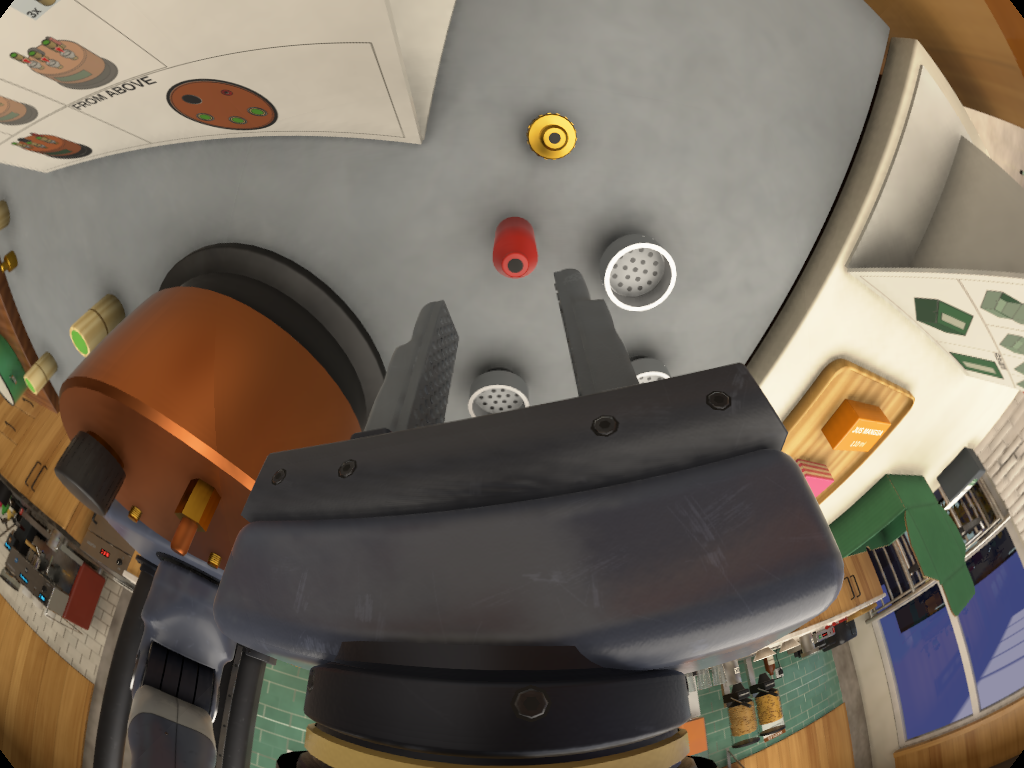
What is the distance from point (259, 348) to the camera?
18.1 centimetres

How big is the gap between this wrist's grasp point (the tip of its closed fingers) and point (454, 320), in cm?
11.6

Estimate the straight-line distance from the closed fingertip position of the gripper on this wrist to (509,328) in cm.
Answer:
11.4

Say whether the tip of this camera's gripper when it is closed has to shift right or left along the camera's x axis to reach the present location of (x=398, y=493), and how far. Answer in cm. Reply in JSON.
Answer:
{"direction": "left", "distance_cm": 1.6}

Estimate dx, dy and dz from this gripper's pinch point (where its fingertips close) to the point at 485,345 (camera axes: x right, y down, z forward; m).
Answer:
(-0.016, 0.004, 0.124)

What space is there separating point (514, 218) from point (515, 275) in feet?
0.16

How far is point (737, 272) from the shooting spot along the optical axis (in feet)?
0.76

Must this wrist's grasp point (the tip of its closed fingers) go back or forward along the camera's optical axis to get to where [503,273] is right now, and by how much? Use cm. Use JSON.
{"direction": "forward", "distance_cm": 4.2}

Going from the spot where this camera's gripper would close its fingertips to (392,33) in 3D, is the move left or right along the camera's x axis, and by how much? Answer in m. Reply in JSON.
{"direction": "left", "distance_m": 0.035}

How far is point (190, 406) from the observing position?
13.3 cm

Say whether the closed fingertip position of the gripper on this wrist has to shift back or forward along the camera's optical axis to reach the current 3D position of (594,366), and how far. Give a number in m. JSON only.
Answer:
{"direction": "back", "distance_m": 0.060}

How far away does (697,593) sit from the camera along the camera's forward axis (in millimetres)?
37

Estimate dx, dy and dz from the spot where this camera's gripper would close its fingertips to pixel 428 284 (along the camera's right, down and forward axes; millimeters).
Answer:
(-52, -35, 91)

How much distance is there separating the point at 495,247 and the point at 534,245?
0.02m

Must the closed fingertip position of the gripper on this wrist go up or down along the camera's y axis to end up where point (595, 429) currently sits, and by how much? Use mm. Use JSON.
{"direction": "down", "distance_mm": 40}

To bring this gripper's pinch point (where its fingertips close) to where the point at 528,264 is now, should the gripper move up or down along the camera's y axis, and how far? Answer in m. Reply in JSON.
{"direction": "up", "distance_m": 0.028}

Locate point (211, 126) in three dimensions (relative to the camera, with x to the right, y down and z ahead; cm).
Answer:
(-17.9, -15.3, 13.7)

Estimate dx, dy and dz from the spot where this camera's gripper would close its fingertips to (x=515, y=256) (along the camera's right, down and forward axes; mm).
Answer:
(5, -31, 28)

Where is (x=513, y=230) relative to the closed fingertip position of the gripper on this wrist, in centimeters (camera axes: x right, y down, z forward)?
(0.4, -5.0, 3.9)
